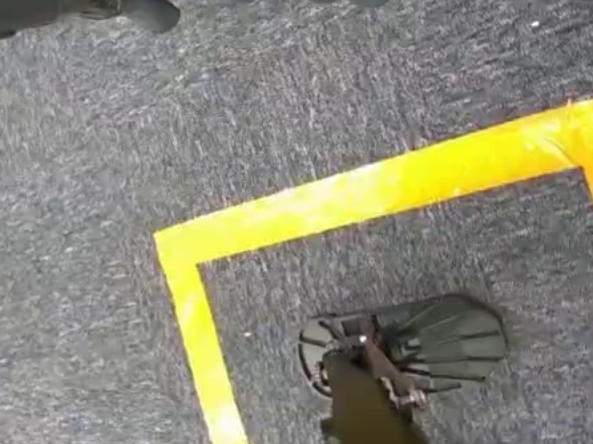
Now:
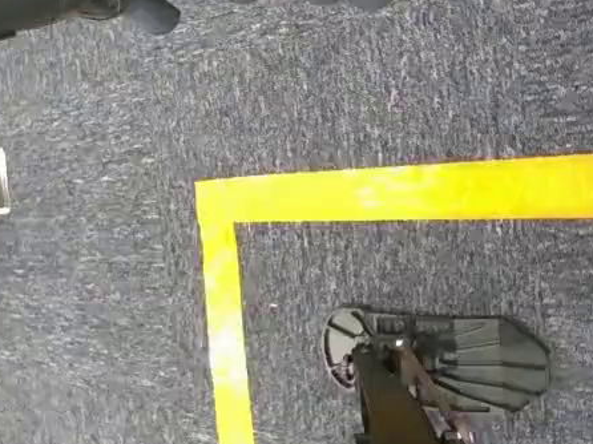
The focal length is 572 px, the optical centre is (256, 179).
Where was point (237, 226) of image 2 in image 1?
[199, 267]
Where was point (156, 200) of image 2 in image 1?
[120, 259]
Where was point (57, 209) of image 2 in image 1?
[30, 290]
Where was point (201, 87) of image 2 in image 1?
[142, 143]
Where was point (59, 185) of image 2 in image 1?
[27, 266]
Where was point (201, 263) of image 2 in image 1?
[174, 310]
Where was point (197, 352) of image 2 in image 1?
[187, 399]
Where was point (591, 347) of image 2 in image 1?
[535, 303]
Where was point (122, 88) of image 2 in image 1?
[71, 160]
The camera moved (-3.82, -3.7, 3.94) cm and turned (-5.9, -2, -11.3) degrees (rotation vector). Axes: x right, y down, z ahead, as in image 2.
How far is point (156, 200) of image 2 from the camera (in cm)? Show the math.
Match in image 1: (120, 259)
Lens distortion: small
With the camera's turn undone = (120, 259) rotated by (5.9, 2, 11.3) degrees = (135, 174)
Disparity in y = 174 - 200 = -26 px
Pixels from centre = 174 - 179 = -5 px
Depth = (focal length * move down - pixels from centre * move ahead) / disparity = (572 * (-3.7) - (-5) * 3.94) / (-26) = (-2116.4 - (-19.7)) / (-26) = -2096.7 / (-26) = 80.6 cm
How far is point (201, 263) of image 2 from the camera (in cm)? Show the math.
Match in image 1: (174, 310)
Lens distortion: small
With the camera's turn undone = (174, 310) rotated by (5.9, 2, 11.3) degrees = (178, 233)
Disparity in y = 233 - 263 = -30 px
Pixels from centre = 233 - 179 = 54 px
Depth = (focal length * move down - pixels from centre * move ahead) / disparity = (572 * (-3.7) - 54 * 3.94) / (-30) = (-2116.4 - 212.76) / (-30) = -2329.16 / (-30) = 77.6 cm
